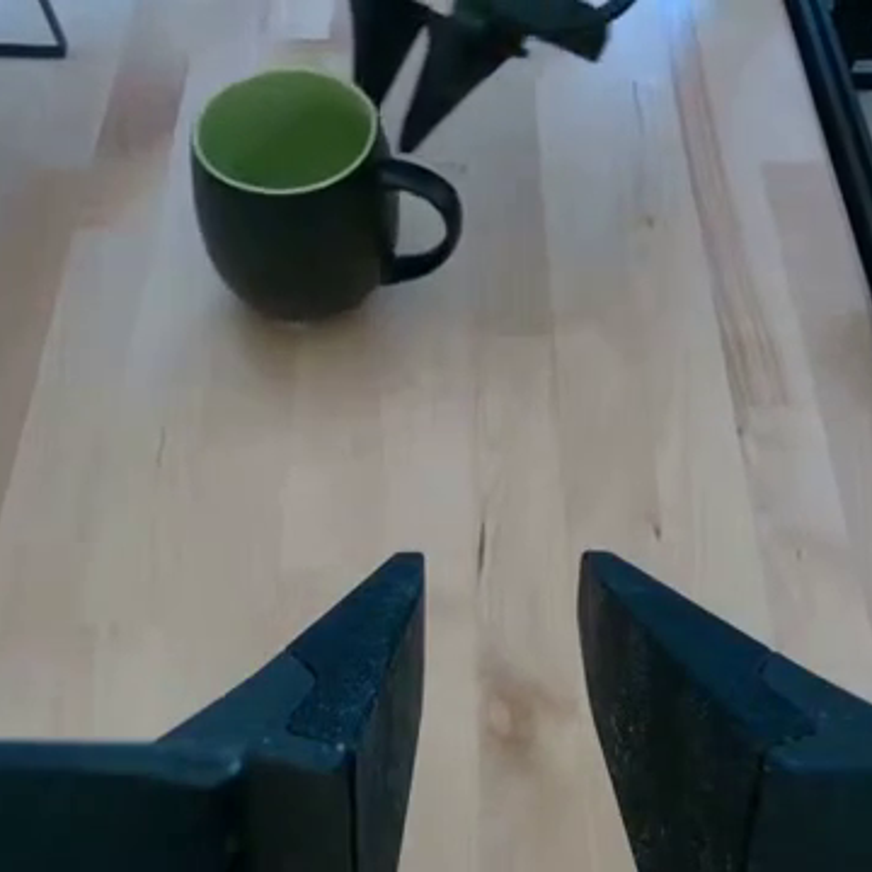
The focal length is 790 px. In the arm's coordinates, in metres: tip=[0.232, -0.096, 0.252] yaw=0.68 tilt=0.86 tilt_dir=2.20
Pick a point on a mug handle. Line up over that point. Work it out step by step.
Mug handle: at (405, 178)
Where the gripper would land: (417, 786)
Offset right in the picture: about -0.011 m
Offset up in the picture: about 0.256 m
Picture right, in the arm's axes = (cos(yaw), sin(yaw)) = (cos(0.68), sin(0.68)) = (0.778, 0.629)
Picture up, in the arm's axes = (-sin(yaw), cos(yaw)) = (-0.629, 0.778)
Move = offset right * picture right + offset up * picture up = -0.011 * (0.778, 0.629) + 0.256 * (-0.629, 0.778) = (-0.170, 0.192) m
Target = tip + move = (0.232, -0.096) + (-0.170, 0.192) = (0.062, 0.096) m
Length of the move = sqrt((-0.170)^2 + 0.192^2) = 0.256 m
Lined up already (within 0.02 m)? 0.256 >= 0.02, so no
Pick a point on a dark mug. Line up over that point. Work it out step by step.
Dark mug: at (287, 231)
Where the gripper would land: (417, 786)
Offset right in the picture: about -0.064 m
Offset up in the picture: about 0.223 m
Picture right, in the arm's axes = (cos(yaw), sin(yaw)) = (cos(0.68), sin(0.68)) = (0.778, 0.629)
Picture up, in the arm's axes = (-sin(yaw), cos(yaw)) = (-0.629, 0.778)
Move = offset right * picture right + offset up * picture up = -0.064 * (0.778, 0.629) + 0.223 * (-0.629, 0.778) = (-0.190, 0.133) m
Target = tip + move = (0.232, -0.096) + (-0.190, 0.133) = (0.042, 0.037) m
Length of the move = sqrt((-0.190)^2 + 0.133^2) = 0.232 m
Lined up already (within 0.02 m)? 0.232 >= 0.02, so no
